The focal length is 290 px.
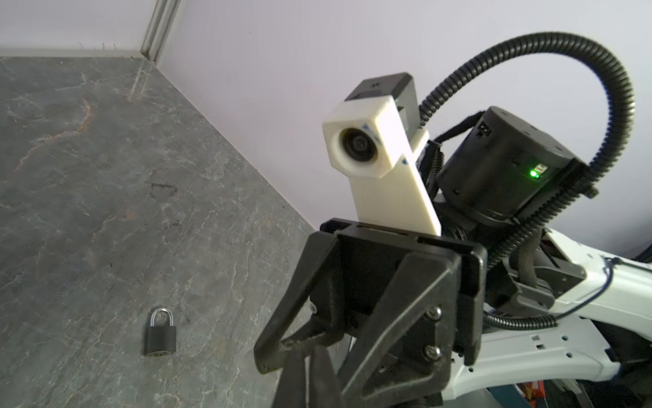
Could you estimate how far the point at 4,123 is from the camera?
0.346 meters

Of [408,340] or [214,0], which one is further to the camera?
[214,0]

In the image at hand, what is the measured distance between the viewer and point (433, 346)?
14.6 centimetres

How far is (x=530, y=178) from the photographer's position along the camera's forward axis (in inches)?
7.27

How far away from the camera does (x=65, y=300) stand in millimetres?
290

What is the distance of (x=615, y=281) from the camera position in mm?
279

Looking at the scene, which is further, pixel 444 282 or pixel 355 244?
pixel 355 244

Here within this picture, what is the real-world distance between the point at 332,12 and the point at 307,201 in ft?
1.202

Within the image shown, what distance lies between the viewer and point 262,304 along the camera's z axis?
1.510 feet

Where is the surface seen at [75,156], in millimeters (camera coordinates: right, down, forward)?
(-359, -63, 386)

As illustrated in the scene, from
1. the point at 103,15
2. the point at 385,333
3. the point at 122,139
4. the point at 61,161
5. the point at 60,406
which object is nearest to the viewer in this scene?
the point at 385,333

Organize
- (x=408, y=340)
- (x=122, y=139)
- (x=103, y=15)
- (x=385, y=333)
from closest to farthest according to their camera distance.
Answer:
(x=385, y=333) < (x=408, y=340) < (x=122, y=139) < (x=103, y=15)

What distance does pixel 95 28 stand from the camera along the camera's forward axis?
0.527 metres

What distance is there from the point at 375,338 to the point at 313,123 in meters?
0.559

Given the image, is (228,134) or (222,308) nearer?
(222,308)

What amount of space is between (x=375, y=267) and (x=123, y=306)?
0.319 metres

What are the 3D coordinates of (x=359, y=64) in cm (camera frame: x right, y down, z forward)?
(6.3, -25.7, 58.0)

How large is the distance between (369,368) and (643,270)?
0.345m

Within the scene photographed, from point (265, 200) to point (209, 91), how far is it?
27.8 cm

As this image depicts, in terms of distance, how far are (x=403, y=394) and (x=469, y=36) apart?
0.568 metres

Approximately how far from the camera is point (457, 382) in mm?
384

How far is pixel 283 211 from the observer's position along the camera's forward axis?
0.642 meters

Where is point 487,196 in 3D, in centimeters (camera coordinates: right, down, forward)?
(10.4, -0.4, 19.9)
